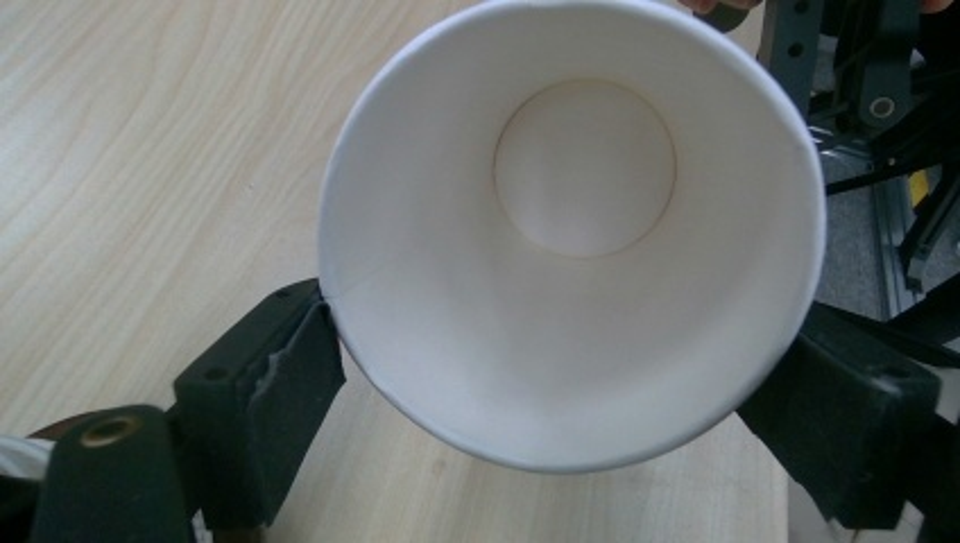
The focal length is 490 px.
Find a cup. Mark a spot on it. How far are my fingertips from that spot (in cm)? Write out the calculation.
Where the fingertips would meet: at (525, 300), depth ≈ 11.2 cm
Cup: at (576, 227), depth ≈ 12.0 cm
Forward = object depth − fingertip depth = 12.0 − 11.2 = 0.8 cm
Right of the fingertips ≈ 1.3 cm
Down from the fingertips ≈ -1.7 cm
Total distance = √(forward² + right² + down²) = √(0.8² + 1.3² + (-1.7)²) = 2.3 cm
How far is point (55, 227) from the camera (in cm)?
22.0
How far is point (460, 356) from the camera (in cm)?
9.2
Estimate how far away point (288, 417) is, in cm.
7.4
